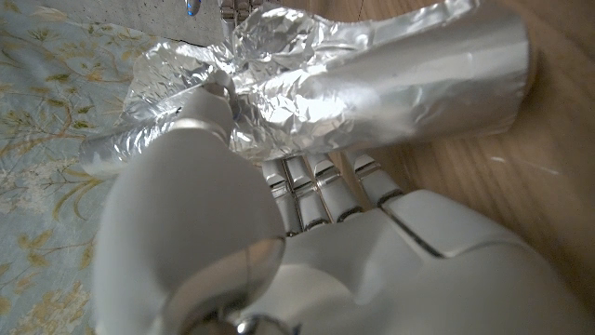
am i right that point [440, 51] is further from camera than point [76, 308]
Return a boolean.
False
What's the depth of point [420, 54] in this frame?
7.8 cm
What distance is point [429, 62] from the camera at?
7.6 cm
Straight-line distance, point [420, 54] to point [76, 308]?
52.4 cm
